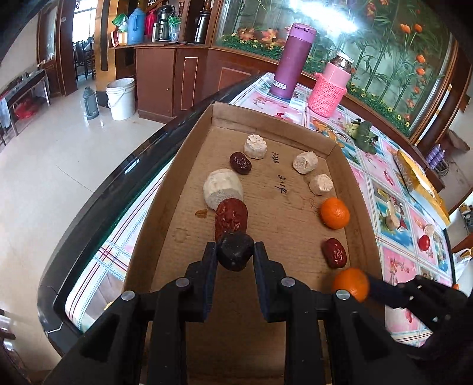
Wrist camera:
Suppose the image is cut in two down the middle and only the left piece is saved. Is the pink jar in the saved piece?
no
If you're looking at the large red date near [231, 219] in the image and want to look at the held orange near [351, 284] next, which way do you shift your gaze, left or right?
right
If this photo were flipped left-to-right, would the pink jar appear to the left or right of the dark date near [235, 251]?
left
If the gripper traveled in a straight line from the camera to each object, which trip would be longer, the purple flask or the held orange near [351, 284]?
the purple flask
